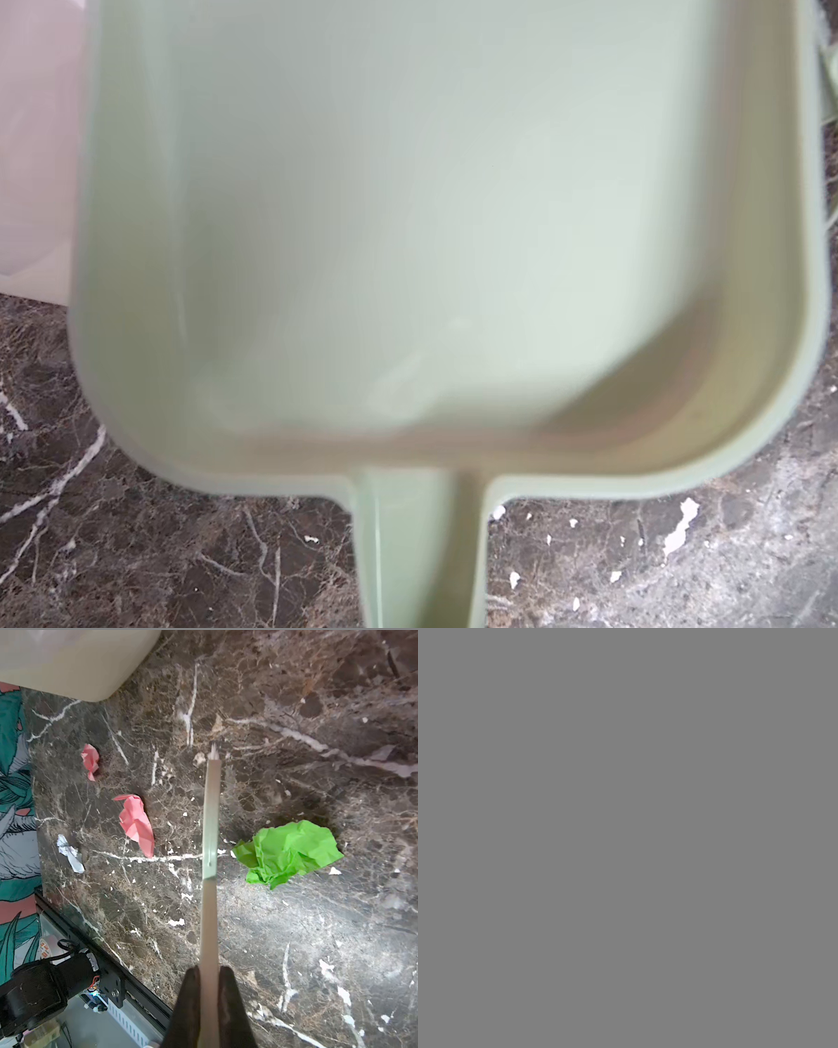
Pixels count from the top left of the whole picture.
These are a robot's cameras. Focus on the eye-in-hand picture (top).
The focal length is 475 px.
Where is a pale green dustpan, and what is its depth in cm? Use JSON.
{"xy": [441, 234], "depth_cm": 9.1}
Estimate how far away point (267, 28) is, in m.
0.10
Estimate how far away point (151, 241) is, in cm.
9.3
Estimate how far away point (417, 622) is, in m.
0.07
